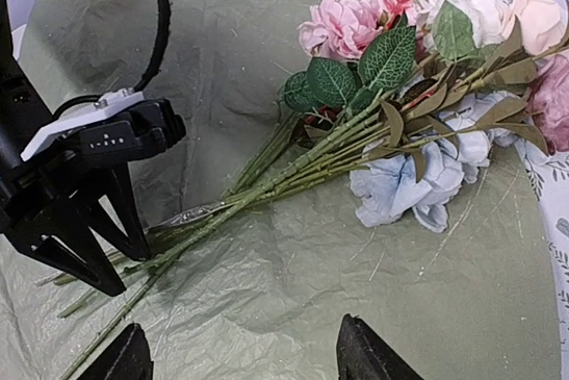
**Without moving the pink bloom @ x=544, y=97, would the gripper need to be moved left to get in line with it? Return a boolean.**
false

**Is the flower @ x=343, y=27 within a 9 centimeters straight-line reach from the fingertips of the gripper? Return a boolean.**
false

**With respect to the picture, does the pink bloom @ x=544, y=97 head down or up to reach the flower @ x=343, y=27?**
up

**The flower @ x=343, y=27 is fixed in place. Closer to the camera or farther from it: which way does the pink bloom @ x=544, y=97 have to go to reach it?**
farther

